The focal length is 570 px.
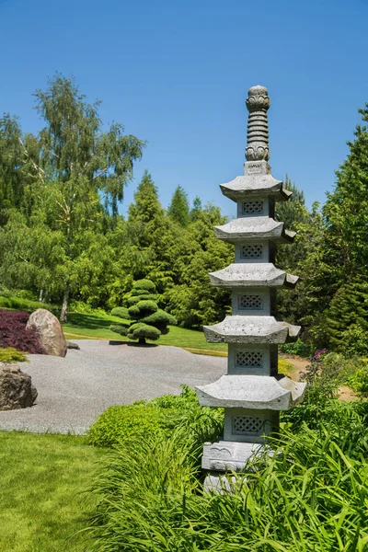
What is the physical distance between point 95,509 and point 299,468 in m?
2.13

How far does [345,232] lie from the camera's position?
2142 cm

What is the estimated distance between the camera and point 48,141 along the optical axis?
2836 centimetres

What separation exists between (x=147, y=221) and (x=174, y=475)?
111 ft

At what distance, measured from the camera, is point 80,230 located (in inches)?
1089

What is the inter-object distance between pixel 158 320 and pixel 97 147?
11.1m

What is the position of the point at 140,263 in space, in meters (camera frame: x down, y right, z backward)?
(-0.67, -2.37, -30.83)

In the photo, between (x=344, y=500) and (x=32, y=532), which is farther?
(x=32, y=532)

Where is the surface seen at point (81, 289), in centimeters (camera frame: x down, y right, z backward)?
(66, -504, -2792)

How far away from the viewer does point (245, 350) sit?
19.6 feet

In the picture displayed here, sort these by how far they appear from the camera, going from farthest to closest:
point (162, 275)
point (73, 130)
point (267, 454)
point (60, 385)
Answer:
point (162, 275) > point (73, 130) > point (60, 385) > point (267, 454)

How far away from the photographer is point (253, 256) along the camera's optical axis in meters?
6.07

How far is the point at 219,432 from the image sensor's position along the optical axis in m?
6.39

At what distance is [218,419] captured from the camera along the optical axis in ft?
25.3

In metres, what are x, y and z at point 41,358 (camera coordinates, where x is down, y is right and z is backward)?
(2.26, -3.90, -15.58)

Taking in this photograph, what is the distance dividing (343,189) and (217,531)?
22461 mm

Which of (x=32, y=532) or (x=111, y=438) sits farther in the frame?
(x=111, y=438)

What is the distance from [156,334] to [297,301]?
8313 millimetres

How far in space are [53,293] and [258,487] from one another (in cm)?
2879

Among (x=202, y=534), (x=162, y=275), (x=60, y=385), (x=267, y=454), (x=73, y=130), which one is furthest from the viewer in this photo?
(x=162, y=275)

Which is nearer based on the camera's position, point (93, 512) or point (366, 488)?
point (366, 488)

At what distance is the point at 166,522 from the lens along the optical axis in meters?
3.84

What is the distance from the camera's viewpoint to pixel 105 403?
1193 cm
